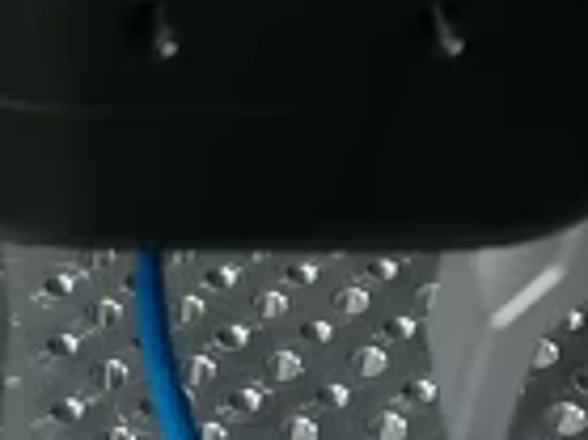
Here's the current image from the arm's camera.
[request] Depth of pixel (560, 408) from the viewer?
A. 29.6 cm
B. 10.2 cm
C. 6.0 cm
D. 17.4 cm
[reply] A
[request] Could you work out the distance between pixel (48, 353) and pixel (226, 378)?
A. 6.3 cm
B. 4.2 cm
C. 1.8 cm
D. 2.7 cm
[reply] B
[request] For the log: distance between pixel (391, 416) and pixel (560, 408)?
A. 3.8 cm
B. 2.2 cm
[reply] A
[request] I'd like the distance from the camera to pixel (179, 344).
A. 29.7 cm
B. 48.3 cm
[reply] A
